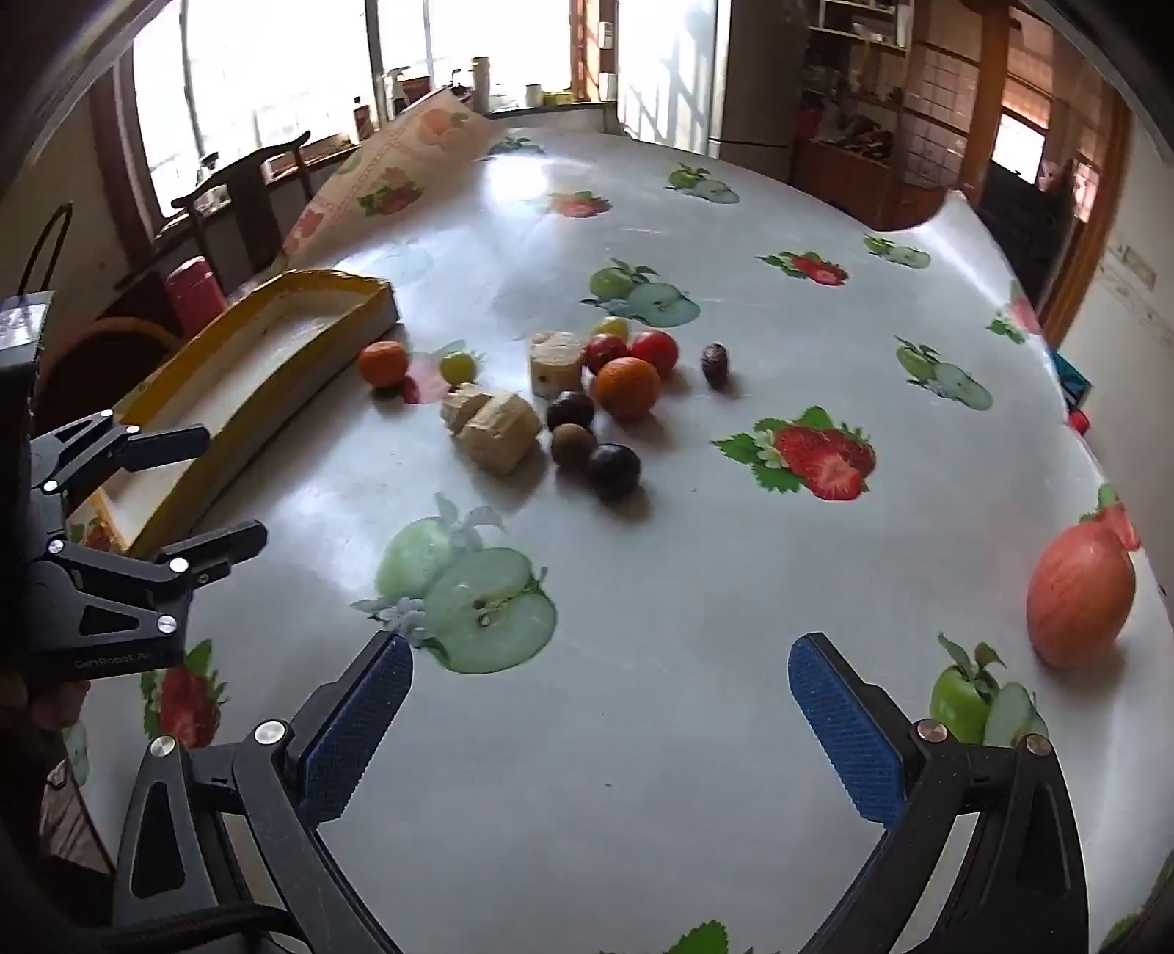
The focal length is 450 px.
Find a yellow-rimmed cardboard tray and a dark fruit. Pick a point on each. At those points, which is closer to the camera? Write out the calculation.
Yellow-rimmed cardboard tray: pixel (266, 356), depth ~ 32.7 cm
Dark fruit: pixel (613, 468), depth ~ 20.7 cm
Depths: 20.7 < 32.7
Closer: dark fruit
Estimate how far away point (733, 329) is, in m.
0.306
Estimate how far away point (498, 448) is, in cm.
21.4
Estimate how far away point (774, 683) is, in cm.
15.4
